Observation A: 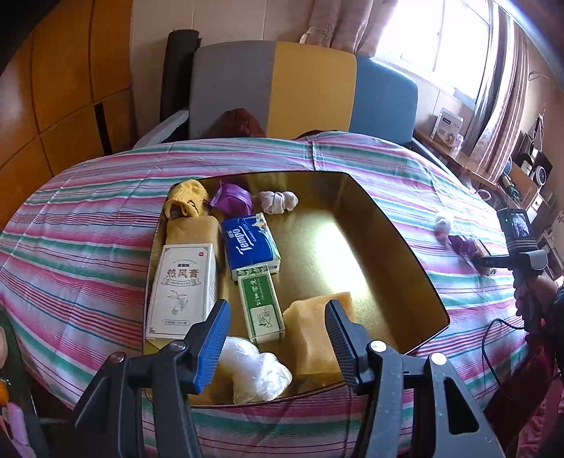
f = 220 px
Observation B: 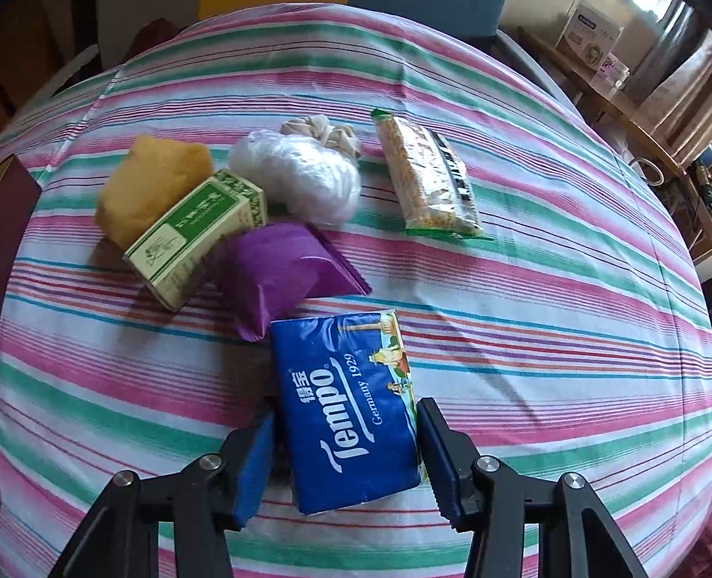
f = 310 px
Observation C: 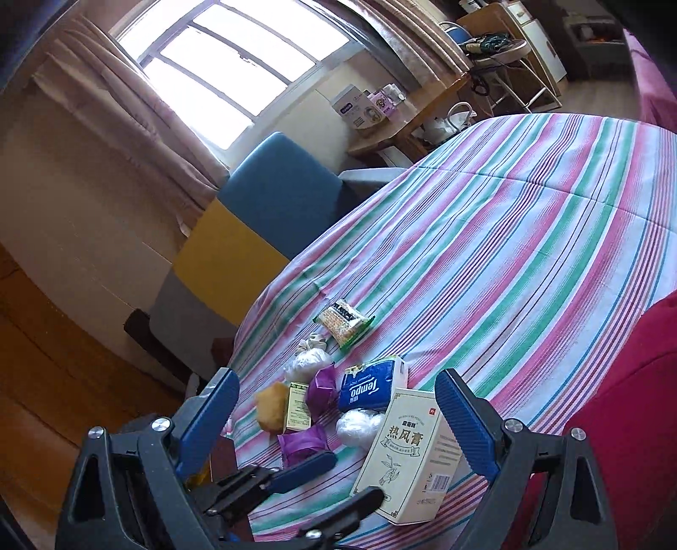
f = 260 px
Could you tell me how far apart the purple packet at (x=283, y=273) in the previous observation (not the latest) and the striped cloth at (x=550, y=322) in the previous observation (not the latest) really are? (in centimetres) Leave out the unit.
16.3
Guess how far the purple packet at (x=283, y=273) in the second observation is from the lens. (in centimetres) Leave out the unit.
12.0
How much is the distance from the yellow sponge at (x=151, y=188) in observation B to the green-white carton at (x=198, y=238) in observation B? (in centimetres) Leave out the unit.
5.4
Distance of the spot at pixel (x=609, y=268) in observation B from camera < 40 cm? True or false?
True
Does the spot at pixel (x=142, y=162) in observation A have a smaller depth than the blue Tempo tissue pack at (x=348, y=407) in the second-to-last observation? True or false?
False
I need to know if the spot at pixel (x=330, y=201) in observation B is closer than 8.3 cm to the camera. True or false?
False
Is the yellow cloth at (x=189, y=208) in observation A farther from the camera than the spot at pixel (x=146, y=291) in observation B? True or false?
True
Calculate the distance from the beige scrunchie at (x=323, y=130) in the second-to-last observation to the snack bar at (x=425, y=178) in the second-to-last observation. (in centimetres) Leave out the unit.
7.1
